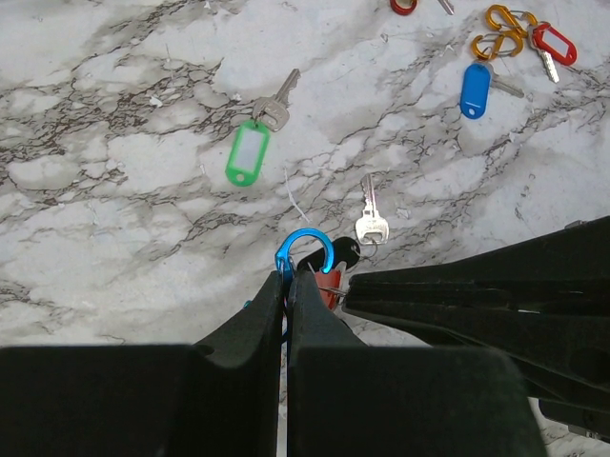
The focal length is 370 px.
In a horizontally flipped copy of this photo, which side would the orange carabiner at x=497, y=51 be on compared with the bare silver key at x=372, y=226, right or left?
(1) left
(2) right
(1)
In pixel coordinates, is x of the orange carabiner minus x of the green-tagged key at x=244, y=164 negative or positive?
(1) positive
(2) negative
(1)
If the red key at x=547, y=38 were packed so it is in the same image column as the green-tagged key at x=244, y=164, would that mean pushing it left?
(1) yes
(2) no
(1)
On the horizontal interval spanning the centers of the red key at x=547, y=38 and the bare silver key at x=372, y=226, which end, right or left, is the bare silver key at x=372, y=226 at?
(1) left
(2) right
(1)
